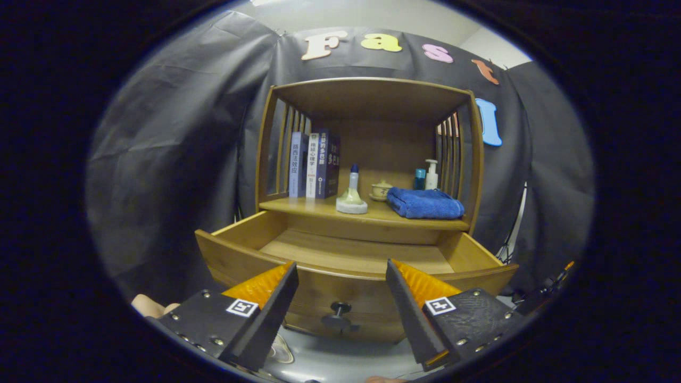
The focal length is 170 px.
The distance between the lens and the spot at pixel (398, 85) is 35 cm.
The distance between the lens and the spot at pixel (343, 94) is 44 cm.
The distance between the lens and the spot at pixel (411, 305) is 8 cm.
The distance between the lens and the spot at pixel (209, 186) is 56 cm.
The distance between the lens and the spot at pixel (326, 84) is 38 cm.
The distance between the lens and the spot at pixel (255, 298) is 8 cm.
